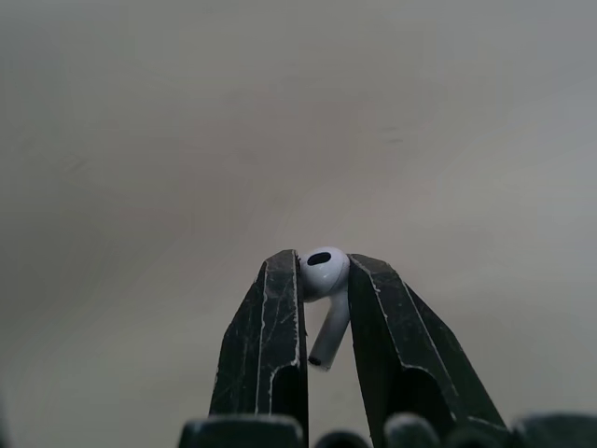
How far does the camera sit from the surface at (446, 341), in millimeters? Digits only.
63
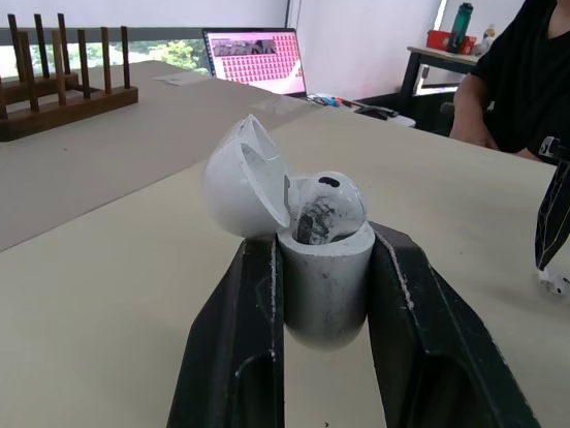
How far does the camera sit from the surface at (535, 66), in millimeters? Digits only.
857
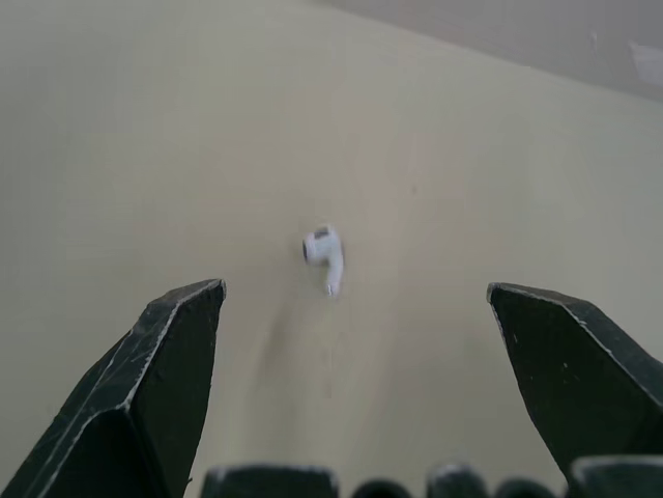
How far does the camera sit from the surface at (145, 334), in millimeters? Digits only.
68
